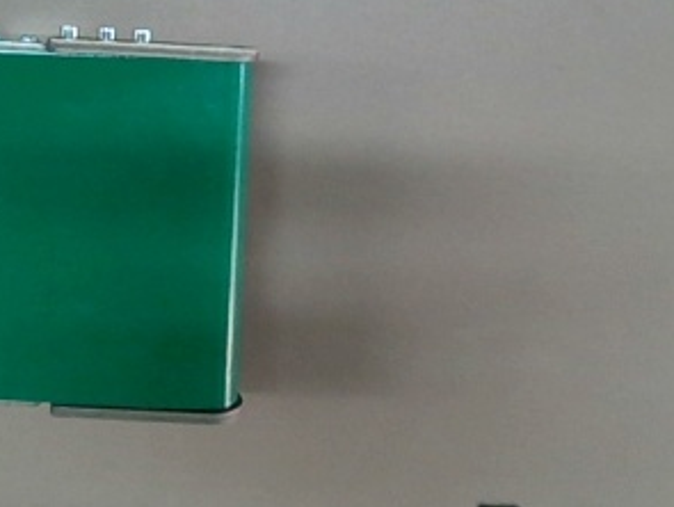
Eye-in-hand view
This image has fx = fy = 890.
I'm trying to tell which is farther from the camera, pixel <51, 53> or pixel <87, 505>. Pixel <87, 505>.
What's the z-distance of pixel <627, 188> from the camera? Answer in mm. Around 438 millimetres.
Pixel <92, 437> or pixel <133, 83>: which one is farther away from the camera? Pixel <92, 437>.
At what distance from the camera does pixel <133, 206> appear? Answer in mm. Around 356 millimetres.
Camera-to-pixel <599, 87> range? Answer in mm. Around 422 millimetres.
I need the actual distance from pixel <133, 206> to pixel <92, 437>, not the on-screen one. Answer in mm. Around 162 millimetres.
